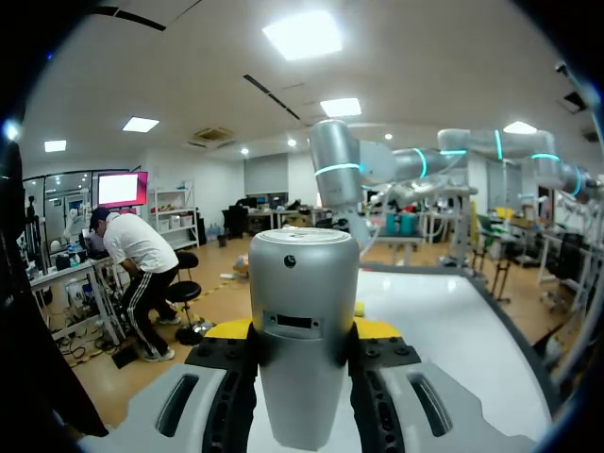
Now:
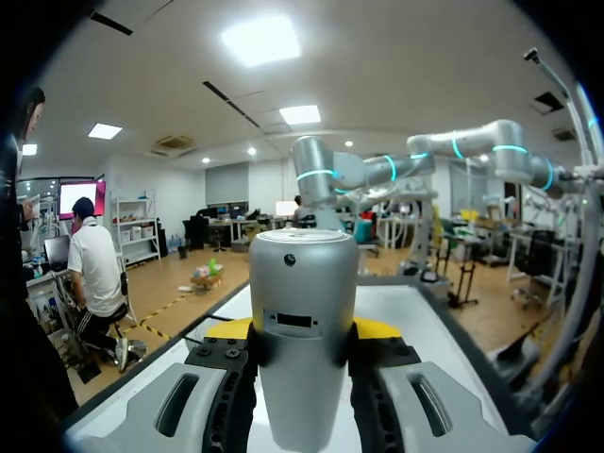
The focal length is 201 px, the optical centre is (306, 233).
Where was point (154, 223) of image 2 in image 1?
[193, 212]
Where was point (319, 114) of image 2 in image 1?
[360, 107]
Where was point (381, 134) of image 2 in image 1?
[420, 127]
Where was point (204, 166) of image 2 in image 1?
[243, 157]
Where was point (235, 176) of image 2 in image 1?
[274, 166]
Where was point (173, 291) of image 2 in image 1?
[214, 278]
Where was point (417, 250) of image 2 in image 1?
[457, 245]
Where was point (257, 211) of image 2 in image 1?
[297, 202]
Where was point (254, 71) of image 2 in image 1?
[294, 65]
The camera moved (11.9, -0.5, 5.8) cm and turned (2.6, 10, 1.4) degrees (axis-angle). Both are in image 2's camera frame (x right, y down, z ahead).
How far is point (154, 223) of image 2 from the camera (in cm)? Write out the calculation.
In image 1: (193, 212)
Lens distortion: too large to triangulate
Estimated depth ≈ 387.7 cm
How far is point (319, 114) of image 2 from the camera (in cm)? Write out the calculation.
In image 1: (360, 107)
Lens distortion: too large to triangulate
Estimated depth ≈ 295.6 cm
